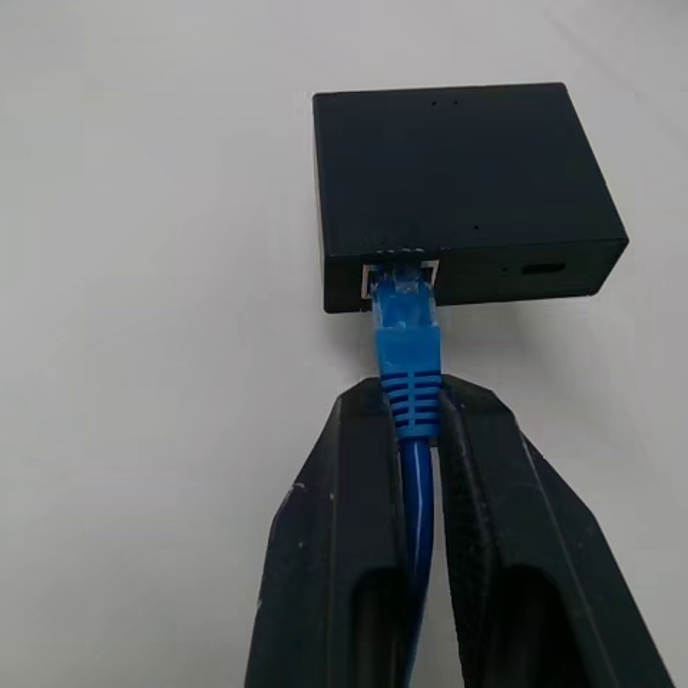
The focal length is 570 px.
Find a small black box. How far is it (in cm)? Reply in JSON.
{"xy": [460, 172], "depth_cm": 10.8}
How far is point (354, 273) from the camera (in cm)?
10.3
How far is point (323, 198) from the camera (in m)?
0.11
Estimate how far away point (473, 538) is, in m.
0.06
